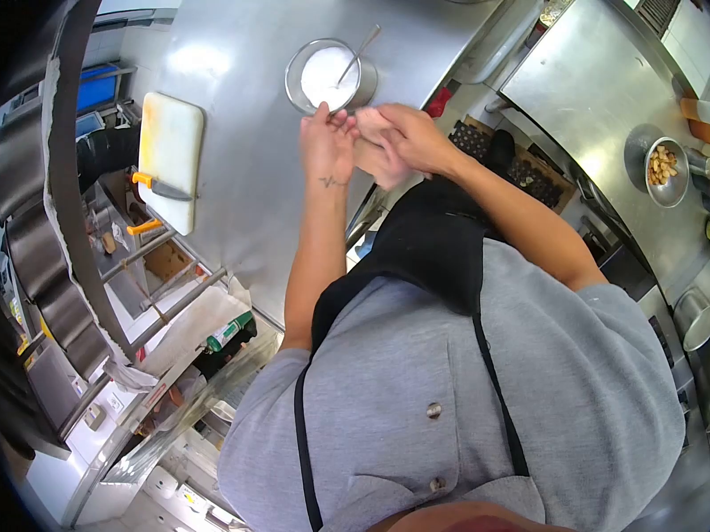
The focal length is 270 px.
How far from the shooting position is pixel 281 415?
0.669 feet

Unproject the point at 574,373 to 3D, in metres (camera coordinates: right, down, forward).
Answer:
(0.145, 0.072, 0.127)

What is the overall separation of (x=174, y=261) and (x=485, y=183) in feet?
7.178

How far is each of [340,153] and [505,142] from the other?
1.026 meters

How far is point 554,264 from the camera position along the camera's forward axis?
10.37 inches

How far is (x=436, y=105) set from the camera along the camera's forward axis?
1.778 feet

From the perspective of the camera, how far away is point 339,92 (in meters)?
0.353

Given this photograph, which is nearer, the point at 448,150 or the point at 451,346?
the point at 451,346

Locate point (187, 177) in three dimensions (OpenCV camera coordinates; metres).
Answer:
(-0.463, -0.240, 0.613)

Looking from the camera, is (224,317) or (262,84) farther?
(224,317)

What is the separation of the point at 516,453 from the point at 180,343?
65.0 centimetres

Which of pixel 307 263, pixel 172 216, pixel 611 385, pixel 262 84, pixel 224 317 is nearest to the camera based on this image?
pixel 611 385

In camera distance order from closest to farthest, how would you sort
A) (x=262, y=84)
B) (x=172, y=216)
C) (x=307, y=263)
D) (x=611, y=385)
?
(x=611, y=385) < (x=307, y=263) < (x=262, y=84) < (x=172, y=216)

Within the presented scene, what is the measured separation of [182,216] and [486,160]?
1.201 metres

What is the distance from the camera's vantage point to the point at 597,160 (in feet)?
1.143

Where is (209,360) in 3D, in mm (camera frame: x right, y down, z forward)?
(-1210, 758, 1906)

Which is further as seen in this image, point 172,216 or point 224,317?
point 172,216

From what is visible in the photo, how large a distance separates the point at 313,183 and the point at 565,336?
30.6 cm

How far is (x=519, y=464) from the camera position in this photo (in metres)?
0.106

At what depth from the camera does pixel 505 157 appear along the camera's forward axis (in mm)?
1008

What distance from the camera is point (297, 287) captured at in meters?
0.360

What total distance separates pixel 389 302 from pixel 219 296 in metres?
0.529

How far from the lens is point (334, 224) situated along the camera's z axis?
347 millimetres
